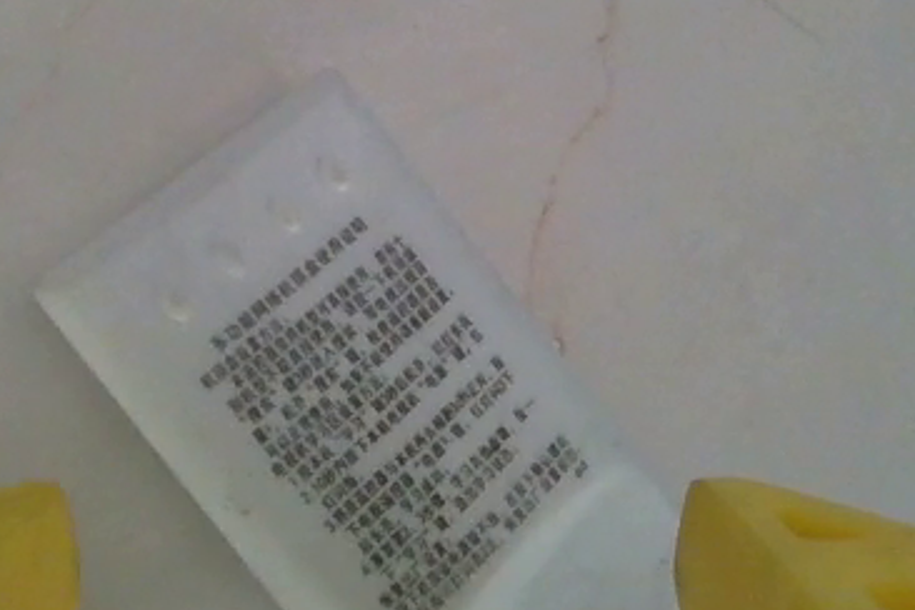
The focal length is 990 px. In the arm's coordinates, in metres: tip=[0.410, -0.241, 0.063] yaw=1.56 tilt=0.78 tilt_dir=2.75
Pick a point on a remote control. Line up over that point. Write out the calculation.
Remote control: pixel (373, 431)
Spot straight below the gripper: (306, 514)
Error right in the picture ≈ 0.008 m
Error up in the picture ≈ 0.010 m
Picture right, in the arm's axes = (cos(yaw), sin(yaw)) = (cos(1.56), sin(1.56)) = (0.011, 1.000)
Picture up, in the arm's axes = (-sin(yaw), cos(yaw)) = (-1.000, 0.011)
Move = error right · picture right + error up · picture up = 0.008 · (0.011, 1.000) + 0.010 · (-1.000, 0.011) = (-0.010, 0.008) m
Target = tip + move = (0.410, -0.241) + (-0.010, 0.008) = (0.400, -0.233) m
Length of the move = √((-0.010)² + 0.008²) = 0.013 m
Lined up already (within 0.02 m)? 0.013 < 0.02, so yes
